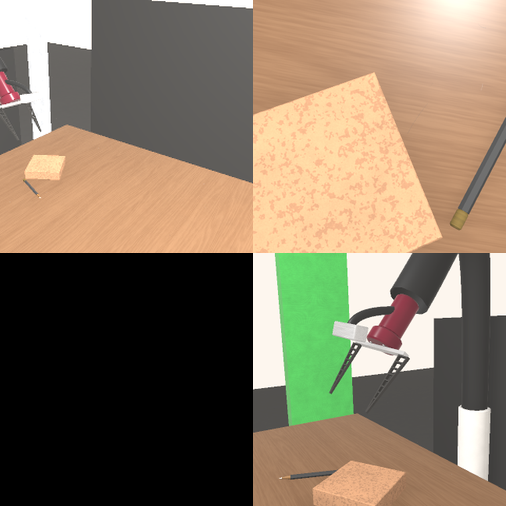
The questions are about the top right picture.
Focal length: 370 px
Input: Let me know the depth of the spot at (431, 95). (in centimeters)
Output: About 25.2 cm from the camera.
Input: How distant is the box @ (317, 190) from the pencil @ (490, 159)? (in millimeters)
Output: Just about 109 mm.
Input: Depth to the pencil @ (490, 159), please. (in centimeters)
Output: Its depth is about 23.4 cm.
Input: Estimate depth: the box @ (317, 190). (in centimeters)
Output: I'd estimate 21.2 cm.
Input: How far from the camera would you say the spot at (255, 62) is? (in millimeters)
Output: Estimated at 259 mm.
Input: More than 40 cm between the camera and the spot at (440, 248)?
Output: No.
